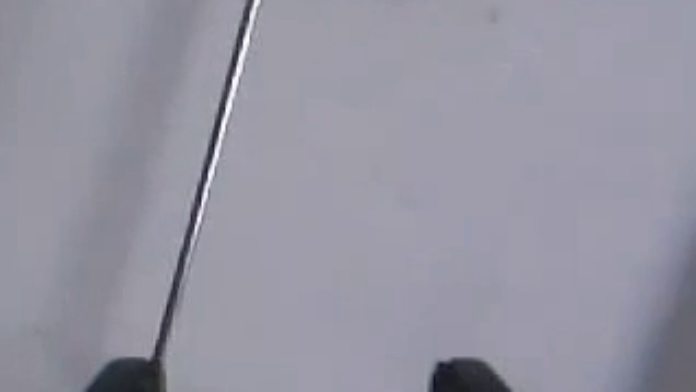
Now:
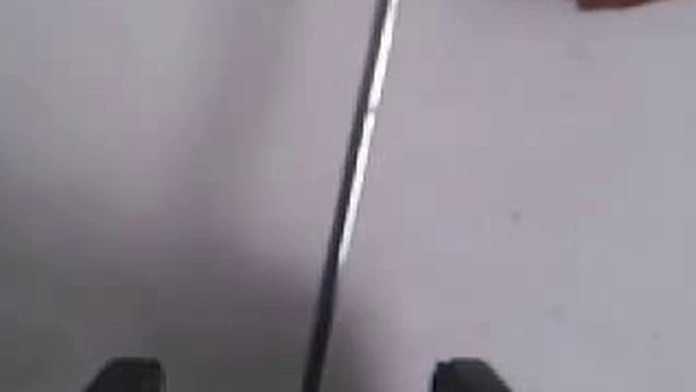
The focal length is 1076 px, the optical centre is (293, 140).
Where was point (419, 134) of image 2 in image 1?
[287, 41]
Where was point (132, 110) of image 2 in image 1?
[104, 9]
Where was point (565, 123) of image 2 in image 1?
[381, 42]
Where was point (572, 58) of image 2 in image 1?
[388, 0]
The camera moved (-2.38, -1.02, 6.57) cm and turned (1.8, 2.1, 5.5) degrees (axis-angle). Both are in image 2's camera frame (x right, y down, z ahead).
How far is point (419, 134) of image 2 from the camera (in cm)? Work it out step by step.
In image 1: (287, 41)
Lens distortion: small
With the camera's turn undone = (287, 41) rotated by (-1.8, -2.1, -5.5) degrees = (240, 78)
Parallax in x = 240 - 419 = -179 px
Pixels from centre = 240 - 293 = -53 px
Depth = (focal length × move right - pixels from centre × move ahead) / parallax = (1076 × (-2.38) - (-53) × 6.57) / (-179) = (-2560.88 - (-348.21)) / (-179) = -2212.67 / (-179) = 12.4 cm
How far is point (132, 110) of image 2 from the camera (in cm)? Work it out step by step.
In image 1: (104, 9)
Lens distortion: small
With the camera's turn undone = (104, 9) rotated by (-1.8, -2.1, -5.5) degrees = (54, 63)
Parallax in x = 54 - 132 = -78 px
Pixels from centre = 54 - 293 = -239 px
Depth = (focal length × move right - pixels from centre × move ahead) / parallax = (1076 × (-2.38) - (-239) × 6.57) / (-78) = (-2560.88 - (-1570.23)) / (-78) = -990.65 / (-78) = 12.7 cm
